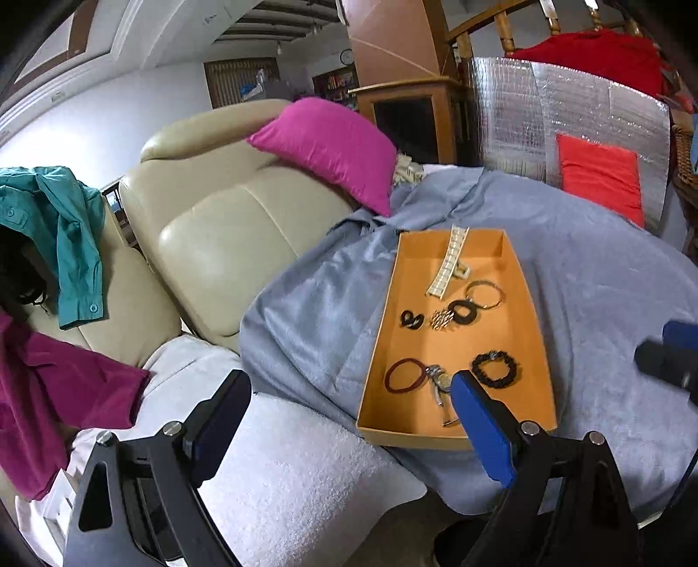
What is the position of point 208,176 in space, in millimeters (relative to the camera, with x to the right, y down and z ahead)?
(-337, -296, 538)

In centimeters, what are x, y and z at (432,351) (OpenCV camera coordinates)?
(11.3, 6.9, 33.8)

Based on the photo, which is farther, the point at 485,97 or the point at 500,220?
the point at 485,97

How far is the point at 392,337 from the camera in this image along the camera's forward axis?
37.4cm

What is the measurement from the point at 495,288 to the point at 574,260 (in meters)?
0.259

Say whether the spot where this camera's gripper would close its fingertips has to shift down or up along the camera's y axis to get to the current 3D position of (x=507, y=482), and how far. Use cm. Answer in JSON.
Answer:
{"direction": "down", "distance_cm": 1.9}

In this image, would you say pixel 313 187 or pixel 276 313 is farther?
pixel 313 187

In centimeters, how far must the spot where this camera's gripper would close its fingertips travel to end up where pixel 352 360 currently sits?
24.5

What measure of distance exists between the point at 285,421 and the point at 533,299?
0.410m

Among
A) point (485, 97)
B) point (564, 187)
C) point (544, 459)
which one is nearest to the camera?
point (544, 459)

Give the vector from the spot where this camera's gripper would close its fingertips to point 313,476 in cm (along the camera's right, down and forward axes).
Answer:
(-3.7, 16.2, 12.0)

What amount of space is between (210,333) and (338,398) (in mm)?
340

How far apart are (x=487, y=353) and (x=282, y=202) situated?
0.504 metres

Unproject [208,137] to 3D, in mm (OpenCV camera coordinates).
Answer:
(-347, -402, 512)

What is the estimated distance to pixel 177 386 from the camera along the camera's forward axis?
36.0 cm

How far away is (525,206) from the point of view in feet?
1.980

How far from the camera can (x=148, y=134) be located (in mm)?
2351

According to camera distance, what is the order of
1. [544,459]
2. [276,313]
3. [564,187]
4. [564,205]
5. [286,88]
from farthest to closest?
[286,88]
[564,187]
[564,205]
[276,313]
[544,459]

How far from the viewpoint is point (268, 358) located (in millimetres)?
396

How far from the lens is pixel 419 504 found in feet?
1.018

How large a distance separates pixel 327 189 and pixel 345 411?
524mm

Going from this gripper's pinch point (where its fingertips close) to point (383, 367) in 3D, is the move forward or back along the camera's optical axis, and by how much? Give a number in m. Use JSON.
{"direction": "forward", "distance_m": 0.201}

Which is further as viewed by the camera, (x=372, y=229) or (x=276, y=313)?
(x=372, y=229)

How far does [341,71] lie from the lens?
145.90 inches

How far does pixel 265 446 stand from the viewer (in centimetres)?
27.6

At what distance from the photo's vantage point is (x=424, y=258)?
0.493 meters

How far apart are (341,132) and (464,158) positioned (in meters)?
0.716
